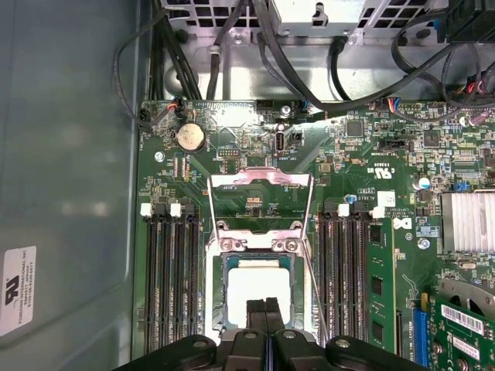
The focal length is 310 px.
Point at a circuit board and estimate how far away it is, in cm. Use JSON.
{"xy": [379, 253], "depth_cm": 20.3}
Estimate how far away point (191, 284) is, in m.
0.22
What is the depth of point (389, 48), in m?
0.25
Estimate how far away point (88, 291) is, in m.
0.17
